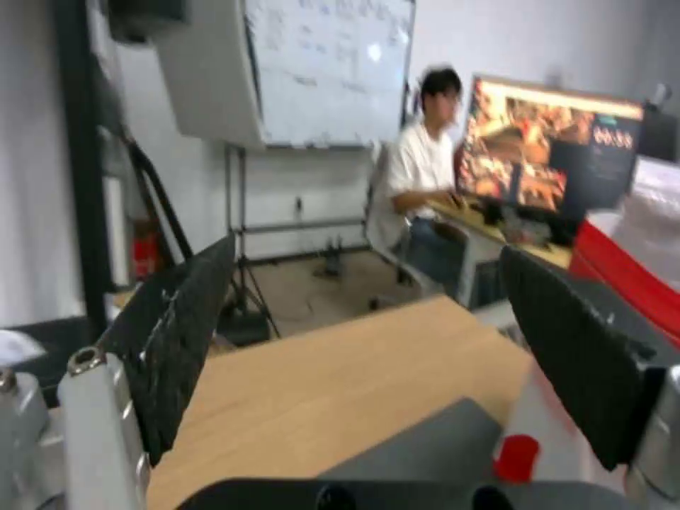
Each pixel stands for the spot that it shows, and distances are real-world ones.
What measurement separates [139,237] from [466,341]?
2232 mm

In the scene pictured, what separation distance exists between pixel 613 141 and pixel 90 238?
1.592 metres

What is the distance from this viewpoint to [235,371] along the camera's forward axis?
0.599 metres

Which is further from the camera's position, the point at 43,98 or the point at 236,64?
the point at 236,64

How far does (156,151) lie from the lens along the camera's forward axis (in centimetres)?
239.4

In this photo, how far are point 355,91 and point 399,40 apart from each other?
507 mm

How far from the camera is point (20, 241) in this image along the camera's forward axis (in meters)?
0.515

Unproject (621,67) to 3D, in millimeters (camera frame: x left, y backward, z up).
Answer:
(-3543, -4255, 1772)

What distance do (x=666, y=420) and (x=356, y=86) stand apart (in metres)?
2.932

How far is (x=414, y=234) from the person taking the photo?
1909mm

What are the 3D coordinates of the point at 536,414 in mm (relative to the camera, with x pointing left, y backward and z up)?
(-198, -342, -119)

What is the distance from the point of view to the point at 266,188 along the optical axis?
280.9 cm

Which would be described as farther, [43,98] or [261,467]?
[43,98]

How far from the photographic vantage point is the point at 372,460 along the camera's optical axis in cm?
48.4

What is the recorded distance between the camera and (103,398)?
67 millimetres

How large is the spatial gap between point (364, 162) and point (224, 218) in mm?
1304

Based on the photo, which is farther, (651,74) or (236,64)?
(651,74)

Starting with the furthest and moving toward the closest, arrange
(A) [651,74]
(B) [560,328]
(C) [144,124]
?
(A) [651,74] > (C) [144,124] > (B) [560,328]

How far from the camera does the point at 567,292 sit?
0.095 meters

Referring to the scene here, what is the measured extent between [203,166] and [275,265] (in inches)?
33.33

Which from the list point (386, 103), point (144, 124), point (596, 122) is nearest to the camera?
point (596, 122)

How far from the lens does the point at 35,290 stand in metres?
0.568

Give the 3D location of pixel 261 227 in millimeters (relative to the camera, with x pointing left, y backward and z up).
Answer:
(632, -2800, 175)
